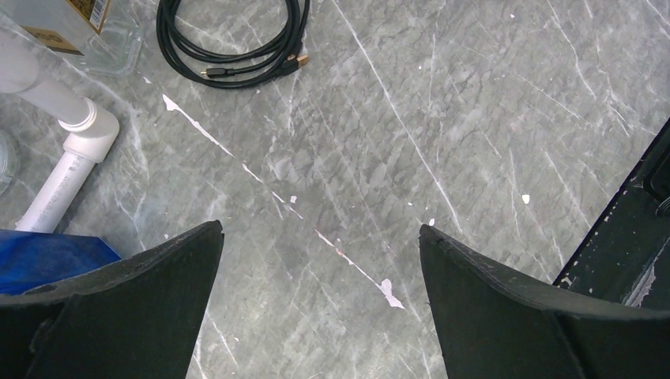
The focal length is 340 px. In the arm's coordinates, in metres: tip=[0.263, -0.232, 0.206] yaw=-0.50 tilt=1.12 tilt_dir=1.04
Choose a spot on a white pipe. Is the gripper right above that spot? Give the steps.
White pipe: at (40, 220)
Spot straight below the gripper: (317, 254)
Offset right in the image ≈ -0.247 m
Offset up in the image ≈ 0.025 m
Image right, in the arm's axes = (cos(yaw), sin(yaw)) = (cos(-0.50), sin(-0.50)) = (0.878, -0.479)
Image up, in the arm's axes = (-sin(yaw), cos(yaw)) = (0.479, 0.878)
Move = offset right * image right + offset up * image up = -0.247 * (0.878, -0.479) + 0.025 * (0.479, 0.878) = (-0.205, 0.140) m
Goal = tip + move = (0.263, -0.232) + (-0.205, 0.140) = (0.058, -0.092) m
Distance to move = sqrt((-0.205)^2 + 0.140^2) = 0.248 m
Lined up (within 0.02 m)? 0.248 >= 0.02, so no
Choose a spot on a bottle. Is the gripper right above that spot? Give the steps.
Bottle: at (87, 29)
Spot straight below the gripper: (317, 254)
Offset right in the image ≈ -0.197 m
Offset up in the image ≈ 0.179 m
Image right, in the arm's axes = (cos(yaw), sin(yaw)) = (cos(-0.50), sin(-0.50)) = (0.878, -0.479)
Image up, in the arm's axes = (-sin(yaw), cos(yaw)) = (0.479, 0.878)
Move = offset right * image right + offset up * image up = -0.197 * (0.878, -0.479) + 0.179 * (0.479, 0.878) = (-0.087, 0.252) m
Goal = tip + move = (0.263, -0.232) + (-0.087, 0.252) = (0.176, 0.020) m
Distance to move = sqrt((-0.087)^2 + 0.252^2) = 0.267 m
Lined up (within 0.02 m)? 0.267 >= 0.02, so no
